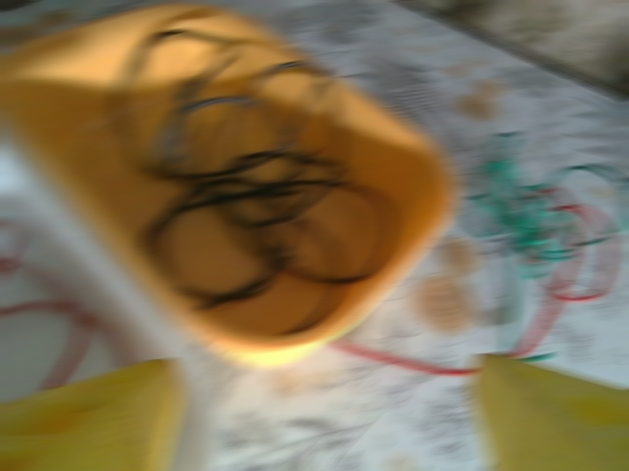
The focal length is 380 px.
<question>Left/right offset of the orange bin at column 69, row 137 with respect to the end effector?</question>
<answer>Probably 6.6 inches left.</answer>
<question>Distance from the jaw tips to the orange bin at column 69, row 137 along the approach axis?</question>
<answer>About 7.2 inches, forward only.</answer>
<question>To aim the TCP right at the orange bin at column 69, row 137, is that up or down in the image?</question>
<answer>Up, as the camera sees it.</answer>
